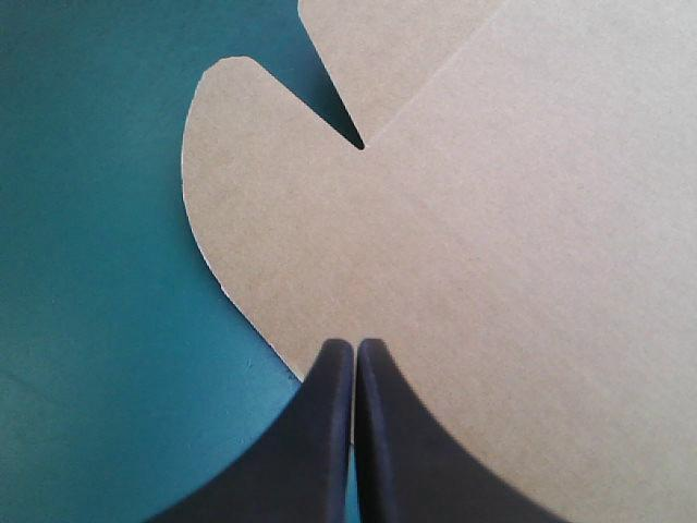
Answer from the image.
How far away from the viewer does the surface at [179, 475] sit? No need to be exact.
9 inches

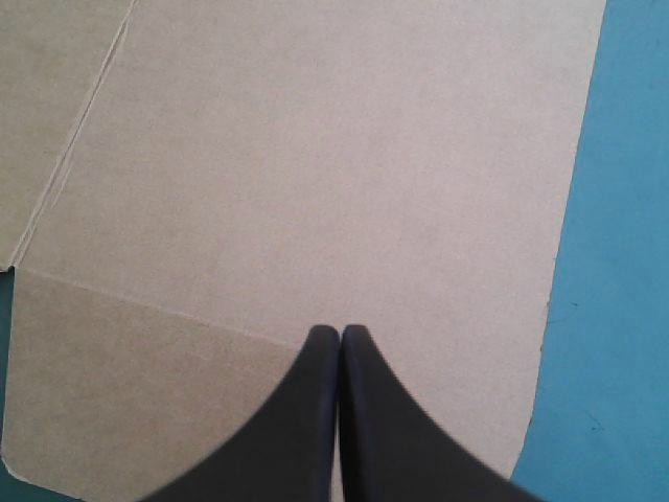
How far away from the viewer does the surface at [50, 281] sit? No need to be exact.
11 inches

